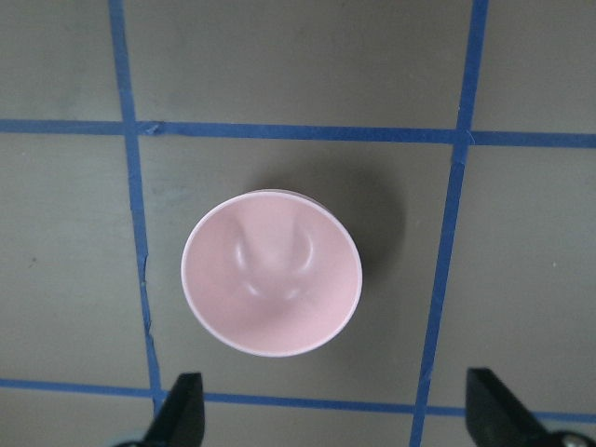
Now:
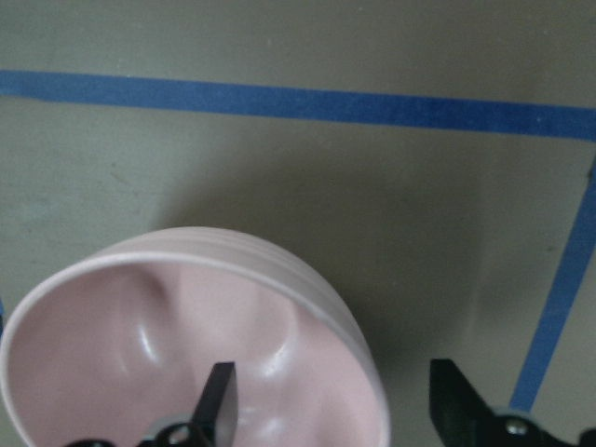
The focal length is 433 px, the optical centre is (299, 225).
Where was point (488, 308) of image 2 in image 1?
[413, 233]
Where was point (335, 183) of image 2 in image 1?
[331, 170]
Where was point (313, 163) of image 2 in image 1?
[320, 161]
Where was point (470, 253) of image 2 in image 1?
[400, 203]
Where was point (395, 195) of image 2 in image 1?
[361, 174]
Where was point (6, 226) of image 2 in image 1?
[158, 203]
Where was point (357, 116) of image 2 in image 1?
[340, 137]
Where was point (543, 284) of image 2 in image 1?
[439, 217]
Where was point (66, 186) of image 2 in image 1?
[194, 179]
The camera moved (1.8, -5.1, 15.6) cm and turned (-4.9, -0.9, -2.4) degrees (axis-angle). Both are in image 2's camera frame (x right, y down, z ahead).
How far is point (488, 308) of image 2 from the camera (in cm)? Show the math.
Match in image 1: (413, 233)
Lens distortion: small
Corrected for the turn = (413, 233) rotated by (4.9, 0.9, 2.4) degrees = (421, 201)
Shift in y = 201 - 308 = -107 px
Pixels from centre = 201 - 225 = -24 px
Depth = (focal length * move down - pixels from centre * move ahead) / shift = (433 * (-5.1) - (-24) * 15.6) / (-107) = (-2208.3 - (-374.4)) / (-107) = -1833.9 / (-107) = 17.1 cm
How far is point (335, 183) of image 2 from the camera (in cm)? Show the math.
Match in image 1: (331, 170)
Lens distortion: small
Corrected for the turn = (331, 170) rotated by (4.9, 0.9, 2.4) degrees = (341, 133)
Shift in y = 133 - 183 = -50 px
Pixels from centre = 133 - 225 = -92 px
Depth = (focal length * move down - pixels from centre * move ahead) / shift = (433 * (-5.1) - (-92) * 15.6) / (-50) = (-2208.3 - (-1435.2)) / (-50) = -773.1 / (-50) = 15.5 cm
